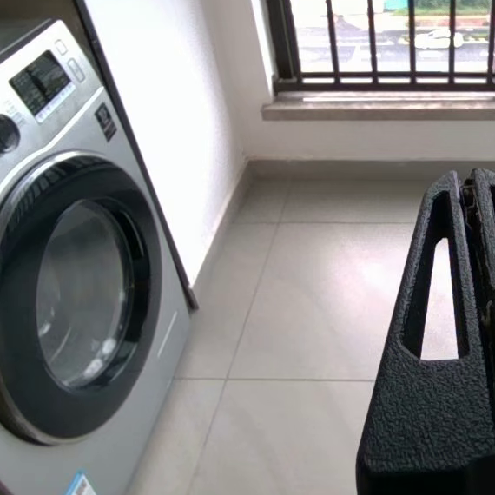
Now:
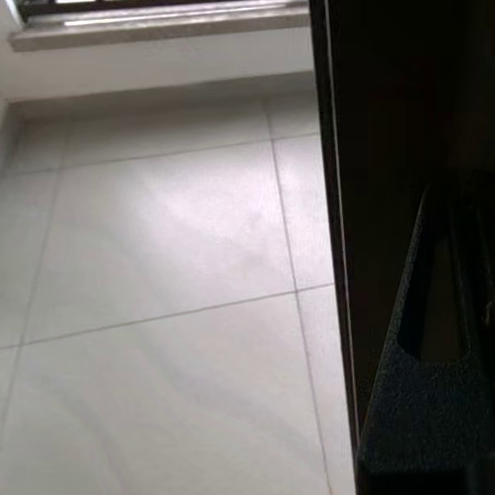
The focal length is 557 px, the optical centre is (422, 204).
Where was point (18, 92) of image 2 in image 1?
[258, 152]
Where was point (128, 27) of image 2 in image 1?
[355, 107]
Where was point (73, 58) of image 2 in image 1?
[306, 129]
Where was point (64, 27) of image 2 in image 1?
[304, 102]
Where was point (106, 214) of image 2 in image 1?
[310, 272]
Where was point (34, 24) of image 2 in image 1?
[281, 98]
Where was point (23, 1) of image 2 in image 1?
[278, 79]
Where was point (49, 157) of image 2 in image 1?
[271, 212]
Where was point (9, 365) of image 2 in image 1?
[215, 396]
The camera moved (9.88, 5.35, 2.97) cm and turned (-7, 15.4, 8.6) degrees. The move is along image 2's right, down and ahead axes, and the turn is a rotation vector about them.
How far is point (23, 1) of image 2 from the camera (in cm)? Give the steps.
Same point in image 1: (278, 79)
Lens distortion: too large to triangulate
Estimated depth: about 141.8 cm
